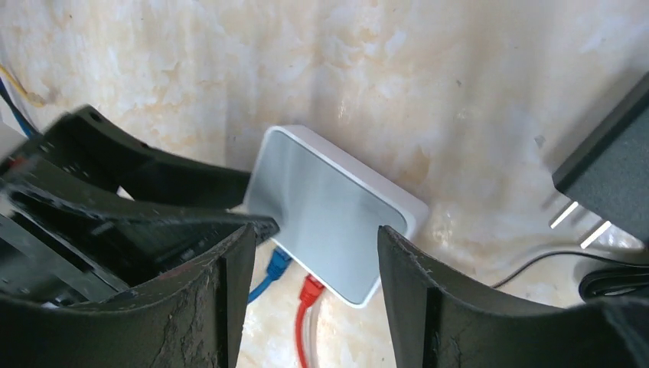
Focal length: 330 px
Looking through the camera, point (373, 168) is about 7.5 inches away.
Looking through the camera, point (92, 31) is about 12.8 inches away.
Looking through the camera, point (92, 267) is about 6.3 inches away.
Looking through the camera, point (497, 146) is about 6.1 inches away.
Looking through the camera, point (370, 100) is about 7.2 inches away.
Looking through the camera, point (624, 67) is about 4.9 inches away.
